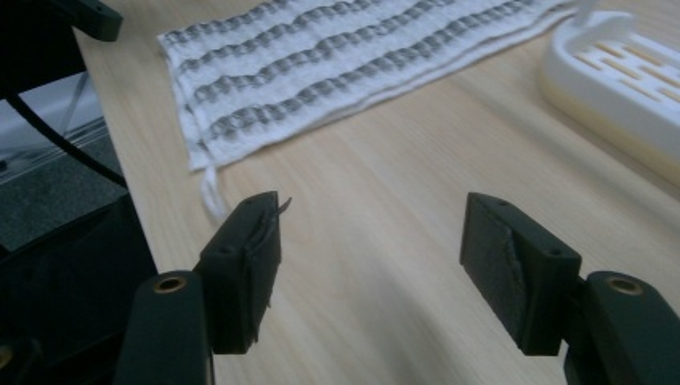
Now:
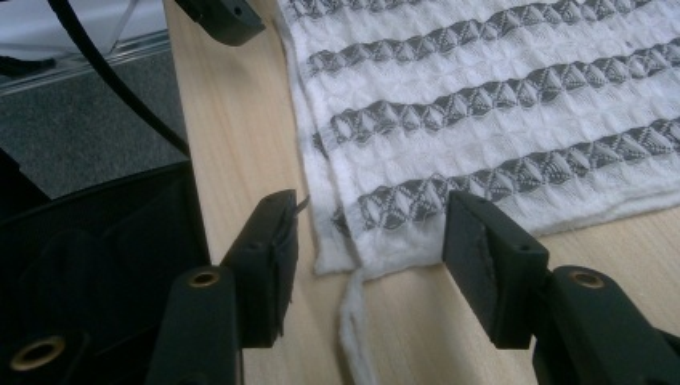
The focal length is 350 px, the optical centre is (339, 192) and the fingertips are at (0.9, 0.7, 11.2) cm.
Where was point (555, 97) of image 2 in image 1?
[330, 53]
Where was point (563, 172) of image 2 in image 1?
[331, 88]
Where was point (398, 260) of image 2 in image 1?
[237, 153]
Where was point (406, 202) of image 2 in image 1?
[237, 121]
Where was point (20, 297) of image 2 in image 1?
out of view
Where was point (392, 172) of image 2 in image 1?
[229, 109]
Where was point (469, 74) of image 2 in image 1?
[279, 53]
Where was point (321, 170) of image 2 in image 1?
[190, 120]
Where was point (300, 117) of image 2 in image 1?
[177, 98]
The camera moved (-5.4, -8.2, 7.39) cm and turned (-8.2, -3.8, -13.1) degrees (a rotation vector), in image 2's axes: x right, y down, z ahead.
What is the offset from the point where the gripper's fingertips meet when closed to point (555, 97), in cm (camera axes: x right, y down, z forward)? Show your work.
Same point in image 1: (330, 53)
Lens distortion: small
With the camera's turn undone = (330, 53) rotated by (8.2, 3.8, 13.1) degrees = (393, -5)
Disparity in x = 393 - 555 = -162 px
Pixels from centre = 393 - 339 = 54 px
Depth = (focal length · move right - pixels from centre · move ahead) / disparity = (350 · (-5.4) - 54 · 7.39) / (-162) = (-1890 - 399.06) / (-162) = -2289.06 / (-162) = 14.1 cm
Right of the camera = (x - centre x) · depth / focal length = (555 - 339) · 14.1 / 350 = 8.7 cm
Down from the camera = (y - centre y) · depth / focal length = (97 - 192) · 14.1 / 350 = -3.8 cm
Offset = (right, down, depth) - fingertips = (8.7, -3.8, 14.1) - (0.9, 0.7, 11.2) = (7.8, -4.5, 2.9) cm
Between the fingers? no
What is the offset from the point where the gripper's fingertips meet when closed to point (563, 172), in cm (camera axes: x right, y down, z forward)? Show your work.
Same point in image 1: (331, 88)
Lens distortion: small
With the camera's turn undone = (331, 88) rotated by (8.2, 3.8, 13.1) degrees = (385, 34)
Disparity in x = 385 - 563 = -178 px
Pixels from centre = 385 - 339 = 46 px
Depth = (focal length · move right - pixels from centre · move ahead) / disparity = (350 · (-5.4) - 46 · 7.39) / (-178) = (-1890 - 339.94) / (-178) = -2229.94 / (-178) = 12.5 cm
Right of the camera = (x - centre x) · depth / focal length = (563 - 339) · 12.5 / 350 = 8.0 cm
Down from the camera = (y - centre y) · depth / focal length = (172 - 192) · 12.5 / 350 = -0.7 cm
Offset = (right, down, depth) - fingertips = (8.0, -0.7, 12.5) - (0.9, 0.7, 11.2) = (7.1, -1.4, 1.3) cm
Between the fingers? no
